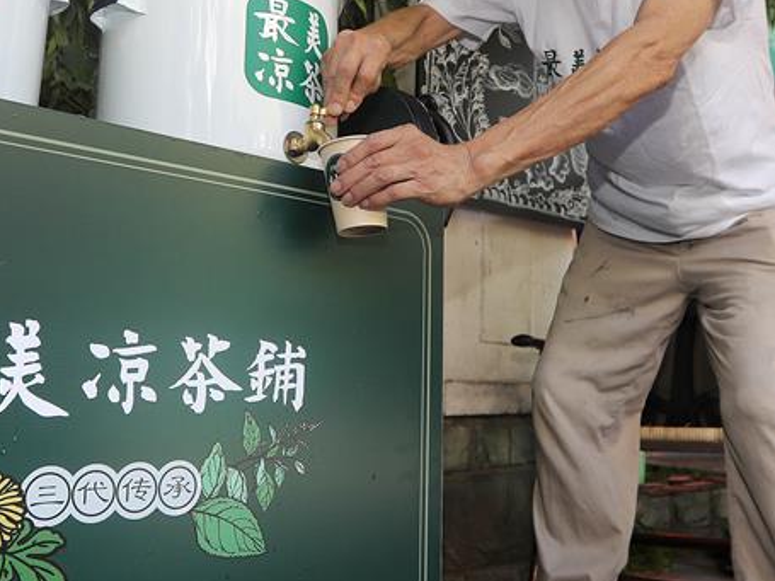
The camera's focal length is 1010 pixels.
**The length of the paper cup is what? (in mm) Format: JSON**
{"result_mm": 113}

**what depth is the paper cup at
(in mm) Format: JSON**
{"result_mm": 1125}

